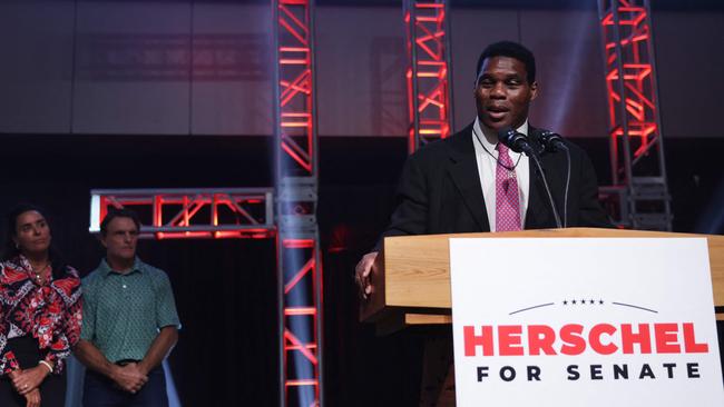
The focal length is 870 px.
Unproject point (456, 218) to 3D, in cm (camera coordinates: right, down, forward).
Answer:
(20, 3, 187)

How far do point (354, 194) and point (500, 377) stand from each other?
19.9ft

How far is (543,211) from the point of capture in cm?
185

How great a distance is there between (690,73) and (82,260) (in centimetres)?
515

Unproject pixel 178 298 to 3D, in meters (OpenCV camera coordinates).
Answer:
(-1.50, 0.78, 7.17)

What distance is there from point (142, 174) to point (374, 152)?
6.79ft

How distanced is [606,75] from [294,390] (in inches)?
136

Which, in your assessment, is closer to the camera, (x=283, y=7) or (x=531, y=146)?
(x=531, y=146)

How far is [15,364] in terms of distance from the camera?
3.07 metres

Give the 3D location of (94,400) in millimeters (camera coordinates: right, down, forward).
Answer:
(-1036, 764, 3381)

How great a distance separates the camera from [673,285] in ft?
4.65

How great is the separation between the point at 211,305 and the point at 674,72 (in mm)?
4235

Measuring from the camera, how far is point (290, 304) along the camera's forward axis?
19.7 ft

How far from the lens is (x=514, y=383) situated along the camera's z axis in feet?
4.46

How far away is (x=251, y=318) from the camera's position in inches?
285

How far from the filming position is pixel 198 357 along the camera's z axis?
7160 millimetres

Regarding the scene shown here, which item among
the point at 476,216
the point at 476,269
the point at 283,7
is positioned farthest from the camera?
the point at 283,7

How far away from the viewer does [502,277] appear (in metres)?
1.39

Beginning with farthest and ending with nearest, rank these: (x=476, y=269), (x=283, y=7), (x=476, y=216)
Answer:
(x=283, y=7) > (x=476, y=216) > (x=476, y=269)

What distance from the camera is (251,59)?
6.77 metres

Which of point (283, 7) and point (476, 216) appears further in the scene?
point (283, 7)

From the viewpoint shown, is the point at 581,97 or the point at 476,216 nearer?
the point at 476,216

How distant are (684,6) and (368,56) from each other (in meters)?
2.62
